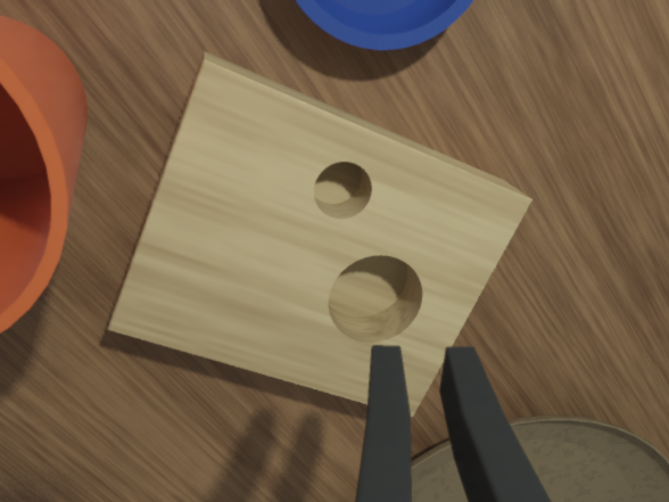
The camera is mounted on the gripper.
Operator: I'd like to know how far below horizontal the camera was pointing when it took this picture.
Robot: Approximately 66°.
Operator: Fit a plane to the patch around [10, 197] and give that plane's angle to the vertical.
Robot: Approximately 7°.
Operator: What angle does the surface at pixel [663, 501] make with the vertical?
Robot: Approximately 65°.
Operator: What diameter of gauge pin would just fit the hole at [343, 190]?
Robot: Approximately 1.9 cm.
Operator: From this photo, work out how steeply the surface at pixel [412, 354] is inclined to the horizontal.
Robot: Approximately 0°.
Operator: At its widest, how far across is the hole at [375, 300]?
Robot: Approximately 3.3 cm.
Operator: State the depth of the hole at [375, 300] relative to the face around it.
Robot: Approximately 2.0 cm.
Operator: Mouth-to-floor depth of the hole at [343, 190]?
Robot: Approximately 1.6 cm.
